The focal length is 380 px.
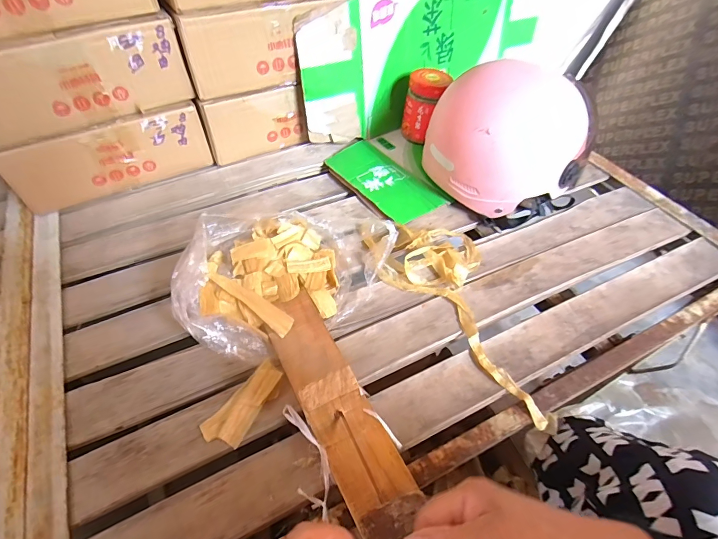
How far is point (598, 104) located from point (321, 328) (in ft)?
4.757

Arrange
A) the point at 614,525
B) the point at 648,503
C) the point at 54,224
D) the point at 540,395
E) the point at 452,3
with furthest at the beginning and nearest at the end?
the point at 452,3 > the point at 54,224 > the point at 540,395 > the point at 648,503 > the point at 614,525

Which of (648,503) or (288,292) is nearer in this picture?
(648,503)

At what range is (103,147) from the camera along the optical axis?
54.5 centimetres

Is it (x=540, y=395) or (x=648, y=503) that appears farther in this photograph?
(x=540, y=395)

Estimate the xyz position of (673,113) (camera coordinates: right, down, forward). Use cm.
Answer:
(91.9, -45.5, 112.6)

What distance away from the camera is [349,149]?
2.178ft

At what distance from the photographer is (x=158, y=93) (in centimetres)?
53.5

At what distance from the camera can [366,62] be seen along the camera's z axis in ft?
2.001

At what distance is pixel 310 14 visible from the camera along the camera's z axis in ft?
1.771

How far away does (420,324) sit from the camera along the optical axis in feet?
1.488

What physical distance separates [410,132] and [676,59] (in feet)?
3.270

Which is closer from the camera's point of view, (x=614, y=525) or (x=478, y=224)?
(x=614, y=525)

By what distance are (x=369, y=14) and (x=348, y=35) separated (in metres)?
0.044

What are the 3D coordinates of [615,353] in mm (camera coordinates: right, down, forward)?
(298, 97, 447)

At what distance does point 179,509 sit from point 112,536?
0.057 metres

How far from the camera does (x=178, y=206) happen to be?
22.76 inches

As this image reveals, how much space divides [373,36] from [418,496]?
2.022 feet

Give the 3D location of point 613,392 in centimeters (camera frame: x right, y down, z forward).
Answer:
(53.9, 26.0, 81.6)

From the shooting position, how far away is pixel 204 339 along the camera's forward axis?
0.388 m

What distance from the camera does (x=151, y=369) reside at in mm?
416

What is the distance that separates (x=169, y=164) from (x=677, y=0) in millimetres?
1439

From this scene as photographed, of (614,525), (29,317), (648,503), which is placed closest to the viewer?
(614,525)
